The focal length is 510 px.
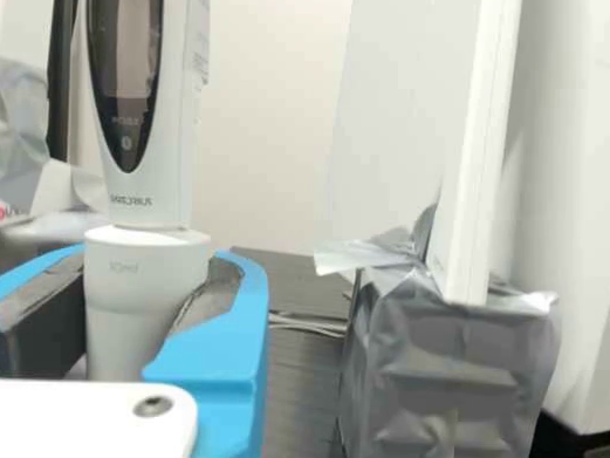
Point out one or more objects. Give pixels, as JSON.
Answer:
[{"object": "pipette", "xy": [179, 93]}]

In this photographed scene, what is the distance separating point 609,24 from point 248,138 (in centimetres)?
92.9

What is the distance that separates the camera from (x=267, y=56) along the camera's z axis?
111.1 centimetres

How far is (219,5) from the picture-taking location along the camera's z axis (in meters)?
1.121

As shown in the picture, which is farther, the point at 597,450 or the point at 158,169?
the point at 597,450

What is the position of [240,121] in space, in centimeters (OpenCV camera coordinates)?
(-14.4, -24.2, 114.4)

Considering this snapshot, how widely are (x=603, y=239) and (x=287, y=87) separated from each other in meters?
0.920

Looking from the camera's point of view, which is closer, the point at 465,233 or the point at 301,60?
the point at 465,233

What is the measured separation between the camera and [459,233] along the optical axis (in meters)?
0.258

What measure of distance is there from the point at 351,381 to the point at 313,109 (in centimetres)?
87.6

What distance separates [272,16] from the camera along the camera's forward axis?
1.100 meters

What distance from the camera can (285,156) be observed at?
113.8 cm

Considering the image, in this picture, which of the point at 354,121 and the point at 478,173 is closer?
the point at 478,173

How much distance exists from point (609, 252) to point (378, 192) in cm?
21.9

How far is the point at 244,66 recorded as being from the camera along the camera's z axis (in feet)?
3.688

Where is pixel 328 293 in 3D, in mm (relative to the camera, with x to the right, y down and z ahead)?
(30, 81, 643)

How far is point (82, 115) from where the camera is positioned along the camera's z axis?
49.12 inches

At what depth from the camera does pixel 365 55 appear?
1.734 ft
